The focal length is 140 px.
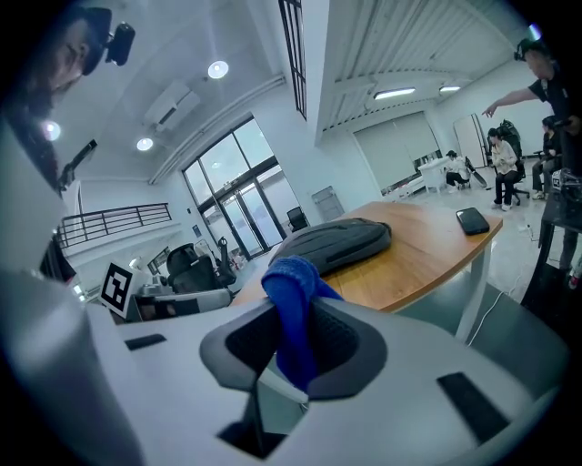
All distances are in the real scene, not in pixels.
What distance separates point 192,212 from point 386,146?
23.314 feet

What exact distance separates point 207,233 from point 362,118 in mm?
6700

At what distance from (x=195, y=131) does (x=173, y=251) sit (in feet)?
16.183

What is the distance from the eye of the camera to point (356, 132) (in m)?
3.477

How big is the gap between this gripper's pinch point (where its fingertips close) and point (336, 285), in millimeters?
326

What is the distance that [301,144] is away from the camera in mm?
3734

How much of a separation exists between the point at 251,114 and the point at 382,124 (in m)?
4.372

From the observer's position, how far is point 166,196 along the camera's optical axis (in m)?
4.546

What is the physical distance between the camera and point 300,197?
4.060 metres

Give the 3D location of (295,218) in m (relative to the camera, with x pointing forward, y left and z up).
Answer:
(4.259, -0.088, 0.297)

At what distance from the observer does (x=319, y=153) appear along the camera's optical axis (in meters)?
3.711

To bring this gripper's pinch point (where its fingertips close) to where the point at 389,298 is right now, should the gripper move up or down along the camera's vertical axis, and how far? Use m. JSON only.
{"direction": "down", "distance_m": 0.099}

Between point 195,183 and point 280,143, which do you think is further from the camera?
point 195,183

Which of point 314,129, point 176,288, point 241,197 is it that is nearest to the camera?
point 176,288

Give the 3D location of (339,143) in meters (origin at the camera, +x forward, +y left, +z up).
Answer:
(3.572, -1.406, 2.524)

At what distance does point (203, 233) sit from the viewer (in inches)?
182.39

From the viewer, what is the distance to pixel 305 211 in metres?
4.109

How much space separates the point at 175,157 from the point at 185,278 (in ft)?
18.486

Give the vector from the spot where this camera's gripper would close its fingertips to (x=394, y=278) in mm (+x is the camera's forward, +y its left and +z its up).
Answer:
(178, -261, -71)

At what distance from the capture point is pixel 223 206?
15.536ft

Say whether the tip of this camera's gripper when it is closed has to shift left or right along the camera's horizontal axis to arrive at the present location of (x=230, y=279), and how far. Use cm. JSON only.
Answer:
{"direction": "left", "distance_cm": 104.8}

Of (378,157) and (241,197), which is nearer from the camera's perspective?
(378,157)

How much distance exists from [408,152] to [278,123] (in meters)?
4.345

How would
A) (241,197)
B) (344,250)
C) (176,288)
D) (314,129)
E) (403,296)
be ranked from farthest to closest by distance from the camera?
1. (241,197)
2. (314,129)
3. (176,288)
4. (344,250)
5. (403,296)

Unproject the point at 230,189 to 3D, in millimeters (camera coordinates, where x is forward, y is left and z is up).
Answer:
(4521, 2187, 1368)

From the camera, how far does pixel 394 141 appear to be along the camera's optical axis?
335.0cm

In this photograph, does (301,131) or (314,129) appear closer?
(314,129)
